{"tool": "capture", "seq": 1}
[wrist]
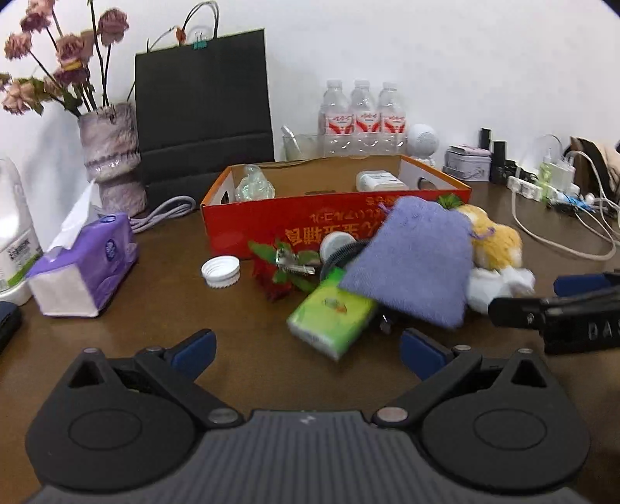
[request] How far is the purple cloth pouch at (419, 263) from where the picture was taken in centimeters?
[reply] It's about 22.2 centimeters away.
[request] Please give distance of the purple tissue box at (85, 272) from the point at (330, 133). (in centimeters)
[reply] Straight line: 49.3 centimeters.
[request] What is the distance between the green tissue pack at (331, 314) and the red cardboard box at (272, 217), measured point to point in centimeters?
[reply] It comes to 13.6 centimeters.
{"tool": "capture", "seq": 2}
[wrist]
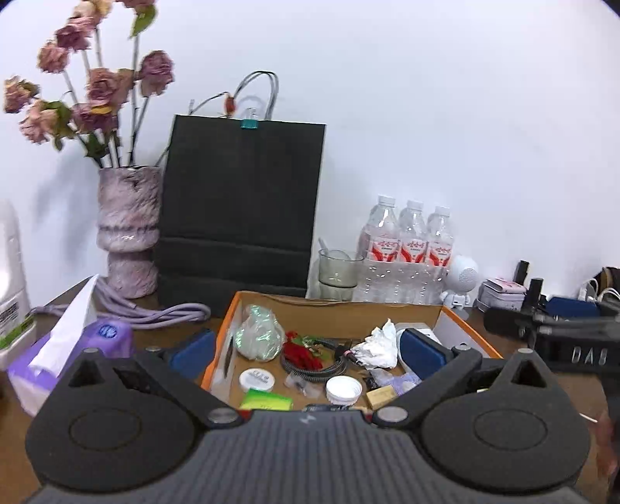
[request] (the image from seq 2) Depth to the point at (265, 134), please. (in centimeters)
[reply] 40.6 centimeters, roughly.
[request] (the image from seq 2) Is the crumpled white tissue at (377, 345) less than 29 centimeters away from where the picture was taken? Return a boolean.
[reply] False
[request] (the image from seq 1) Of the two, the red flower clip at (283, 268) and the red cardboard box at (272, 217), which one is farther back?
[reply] Looks like the red cardboard box.
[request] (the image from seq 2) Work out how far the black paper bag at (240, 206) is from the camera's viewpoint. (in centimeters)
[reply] Depth: 42.3 centimeters.
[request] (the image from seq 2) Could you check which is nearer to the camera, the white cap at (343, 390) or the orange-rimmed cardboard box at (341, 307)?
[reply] That's the white cap.
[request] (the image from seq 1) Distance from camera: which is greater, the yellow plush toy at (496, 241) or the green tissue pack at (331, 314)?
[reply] The yellow plush toy is farther.
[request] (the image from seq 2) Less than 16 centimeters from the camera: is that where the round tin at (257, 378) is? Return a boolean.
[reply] False
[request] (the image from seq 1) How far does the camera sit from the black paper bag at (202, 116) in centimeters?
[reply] Estimated at 43.5 centimeters.
